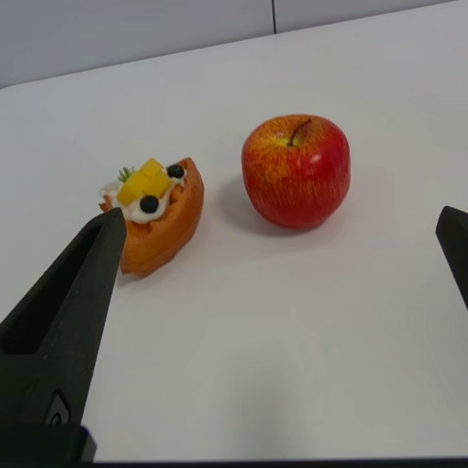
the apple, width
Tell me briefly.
The width of the apple is 7.4 centimetres.
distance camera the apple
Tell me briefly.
Measured from the camera, the apple is 27.2 centimetres away.
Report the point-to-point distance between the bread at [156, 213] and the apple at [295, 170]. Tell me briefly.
Straight-line distance, the bread to the apple: 10.0 centimetres.
